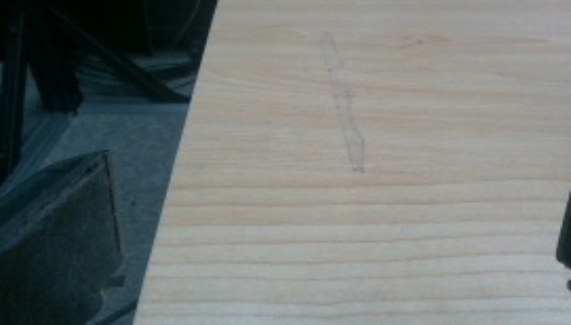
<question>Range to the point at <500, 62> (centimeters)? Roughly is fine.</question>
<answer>~28 centimeters</answer>
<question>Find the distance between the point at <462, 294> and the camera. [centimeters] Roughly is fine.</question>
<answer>~16 centimeters</answer>
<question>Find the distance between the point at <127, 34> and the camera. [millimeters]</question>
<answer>~1140 millimeters</answer>
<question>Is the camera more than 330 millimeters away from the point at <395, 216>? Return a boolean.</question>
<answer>False</answer>
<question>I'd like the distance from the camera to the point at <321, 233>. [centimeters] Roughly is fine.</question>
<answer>~18 centimeters</answer>
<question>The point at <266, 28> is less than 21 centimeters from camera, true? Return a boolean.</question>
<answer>False</answer>
